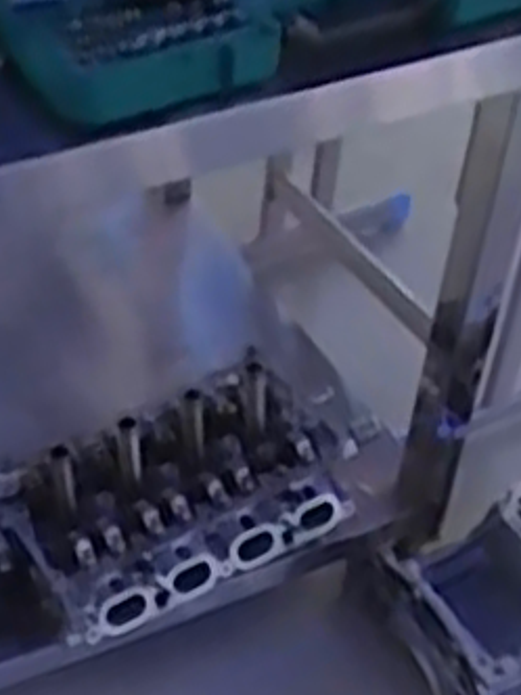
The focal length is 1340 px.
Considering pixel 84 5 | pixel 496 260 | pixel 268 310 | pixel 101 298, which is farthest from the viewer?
pixel 268 310

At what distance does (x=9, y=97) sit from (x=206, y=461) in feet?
2.065

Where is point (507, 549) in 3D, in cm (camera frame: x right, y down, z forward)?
(28.4, 23.4, 158.2)

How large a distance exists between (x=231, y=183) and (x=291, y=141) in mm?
105

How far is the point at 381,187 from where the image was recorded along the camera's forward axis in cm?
211.1

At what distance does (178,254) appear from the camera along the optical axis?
2069 mm

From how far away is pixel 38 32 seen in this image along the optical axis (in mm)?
1072

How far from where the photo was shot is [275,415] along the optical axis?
1624 mm

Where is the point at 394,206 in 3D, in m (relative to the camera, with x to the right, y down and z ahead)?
(0.207, -0.220, 2.139)

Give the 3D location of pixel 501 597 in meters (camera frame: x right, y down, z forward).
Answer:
(0.278, 0.291, 1.585)

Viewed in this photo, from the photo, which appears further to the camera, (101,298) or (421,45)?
(101,298)

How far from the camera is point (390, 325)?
208.6cm

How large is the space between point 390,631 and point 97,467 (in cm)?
42.6

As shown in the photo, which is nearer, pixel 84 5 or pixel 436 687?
pixel 84 5

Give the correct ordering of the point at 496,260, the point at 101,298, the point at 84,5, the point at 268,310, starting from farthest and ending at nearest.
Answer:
the point at 268,310 > the point at 101,298 > the point at 496,260 > the point at 84,5

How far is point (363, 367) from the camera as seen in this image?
2.077 metres

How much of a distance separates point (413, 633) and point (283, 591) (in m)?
0.173

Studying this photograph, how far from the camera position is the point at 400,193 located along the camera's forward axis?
2133 millimetres

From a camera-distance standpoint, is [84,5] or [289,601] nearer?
[84,5]

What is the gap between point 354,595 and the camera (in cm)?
165.8

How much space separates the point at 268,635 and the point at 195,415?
0.310 meters

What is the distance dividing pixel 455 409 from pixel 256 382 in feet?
0.769

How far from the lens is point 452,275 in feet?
5.026
